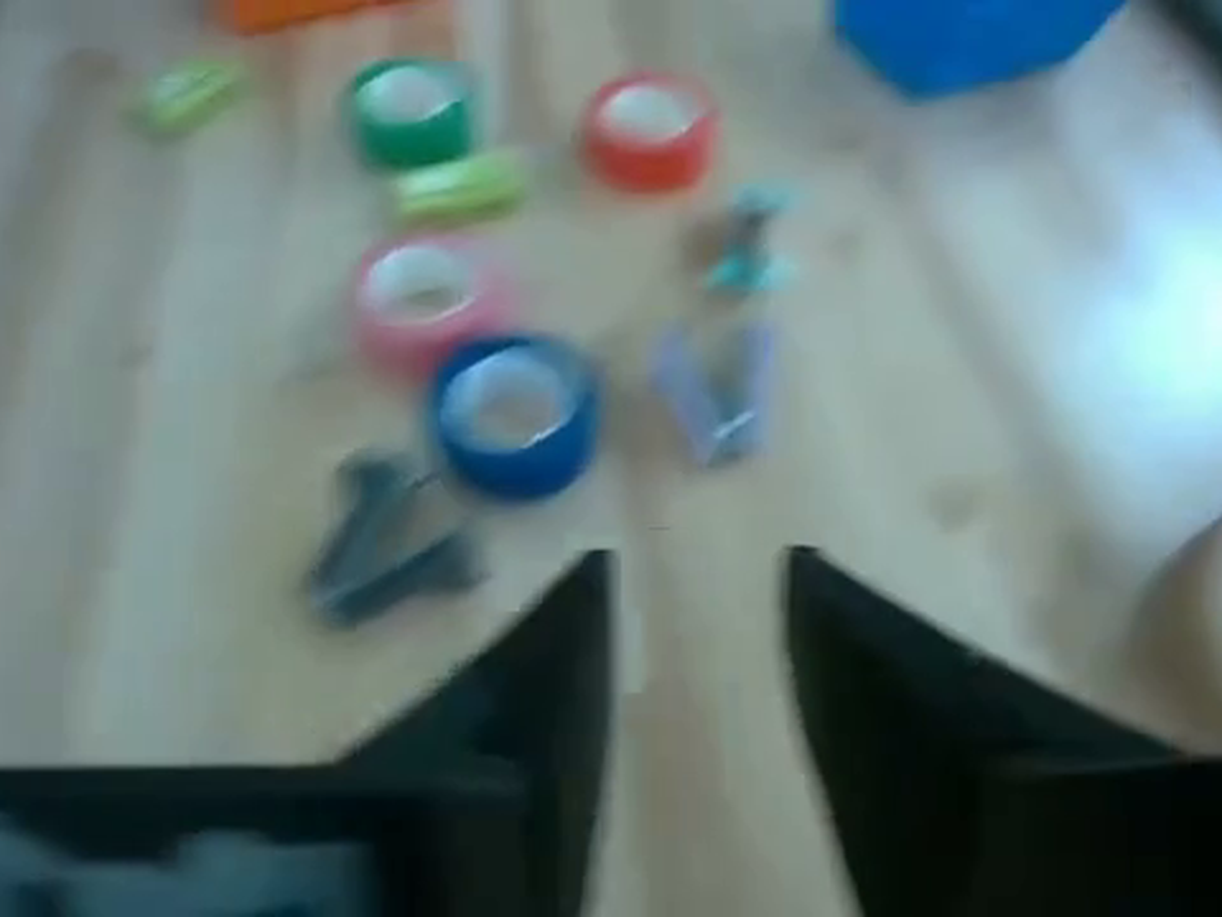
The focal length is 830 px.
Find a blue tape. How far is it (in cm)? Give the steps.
Position in the image: (515, 411)
Endpoints: (428, 417), (599, 417)
Span in the image = 599 − 428 = 171 px
Physical span ≈ 6.0 cm
Distance = focal length × physical span ÷ span in the image = 830 × 6.0 ÷ 171 = 29.1 cm
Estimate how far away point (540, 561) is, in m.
0.289
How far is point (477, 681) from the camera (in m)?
0.070
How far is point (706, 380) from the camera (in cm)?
33.4
